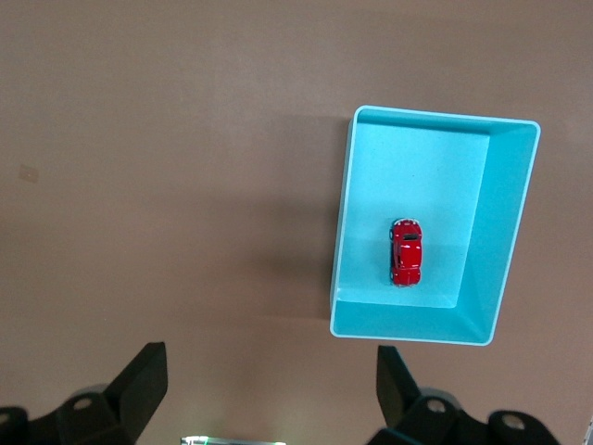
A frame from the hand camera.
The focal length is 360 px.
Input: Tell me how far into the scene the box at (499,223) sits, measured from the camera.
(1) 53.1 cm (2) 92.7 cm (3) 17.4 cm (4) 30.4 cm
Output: 1
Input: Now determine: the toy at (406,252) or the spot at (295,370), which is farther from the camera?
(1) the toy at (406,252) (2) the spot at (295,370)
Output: 2
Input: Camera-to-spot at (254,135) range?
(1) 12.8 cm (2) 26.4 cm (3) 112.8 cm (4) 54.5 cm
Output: 4
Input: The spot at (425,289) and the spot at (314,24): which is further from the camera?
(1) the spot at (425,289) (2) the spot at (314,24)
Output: 1
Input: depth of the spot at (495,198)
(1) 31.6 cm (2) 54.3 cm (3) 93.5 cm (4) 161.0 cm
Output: 2
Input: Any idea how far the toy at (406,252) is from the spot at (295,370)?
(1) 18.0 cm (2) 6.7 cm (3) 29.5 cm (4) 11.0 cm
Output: 3
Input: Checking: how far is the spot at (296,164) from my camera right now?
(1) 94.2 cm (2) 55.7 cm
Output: 2
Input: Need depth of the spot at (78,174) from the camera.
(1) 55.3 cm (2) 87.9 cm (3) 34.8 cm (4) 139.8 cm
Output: 1
